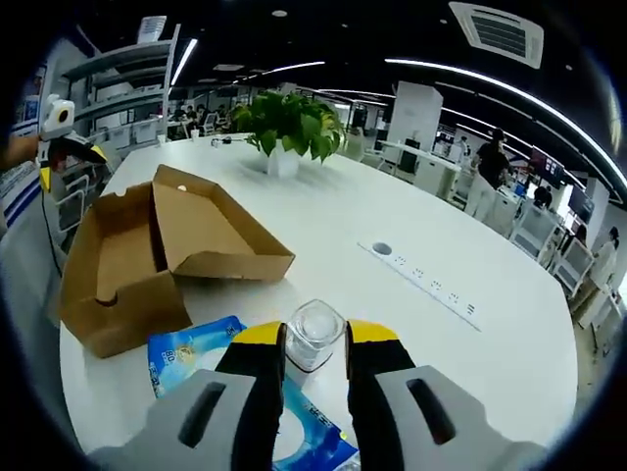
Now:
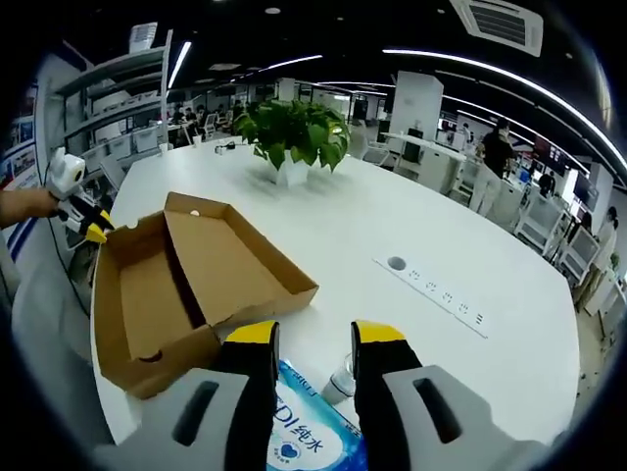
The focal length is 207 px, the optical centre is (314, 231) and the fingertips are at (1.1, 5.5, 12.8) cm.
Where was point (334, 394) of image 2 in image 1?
[292, 371]
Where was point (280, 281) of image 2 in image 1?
[254, 249]
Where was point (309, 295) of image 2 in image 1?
[283, 265]
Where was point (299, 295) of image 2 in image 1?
[268, 259]
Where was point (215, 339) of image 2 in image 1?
[176, 289]
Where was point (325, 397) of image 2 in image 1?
[293, 379]
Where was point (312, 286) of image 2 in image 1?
[286, 253]
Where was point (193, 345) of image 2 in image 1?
[152, 292]
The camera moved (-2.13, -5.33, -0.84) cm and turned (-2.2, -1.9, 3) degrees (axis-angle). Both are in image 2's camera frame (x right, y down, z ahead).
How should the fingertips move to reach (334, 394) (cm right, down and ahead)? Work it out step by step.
Match in image 1: (292, 371)
Lens distortion: too large to triangulate
Depth by eye ~ 14.5 cm
Right of the camera ~ 1.8 cm
Down from the camera ~ 14.9 cm
From the fingertips = (right, down, depth) - fingertips = (1.8, 14.9, 14.5) - (1.1, 5.5, 12.8) = (0.7, 9.4, 1.7) cm
Between the fingers? no
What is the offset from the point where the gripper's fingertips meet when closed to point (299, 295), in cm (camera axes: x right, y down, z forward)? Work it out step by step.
Match in image 1: (268, 259)
Lens distortion: small
Corrected for the turn = (268, 259) rotated by (2.2, 1.9, -3) degrees = (277, 253)
Shift in y = 253 - 295 = -42 px
Pixels from centre = 253 - 231 = 22 px
Depth = (focal length * move down - pixels from centre * move ahead) / shift = (207 * (-5.33) - 22 * (-0.84)) / (-42) = (-1103.31 - (-18.48)) / (-42) = -1084.83 / (-42) = 25.8 cm
Right of the camera ~ -1.9 cm
Down from the camera ~ 8.2 cm
From the fingertips = (right, down, depth) - fingertips = (-1.9, 8.2, 25.8) - (1.1, 5.5, 12.8) = (-3.0, 2.7, 13.0) cm
Between the fingers? no
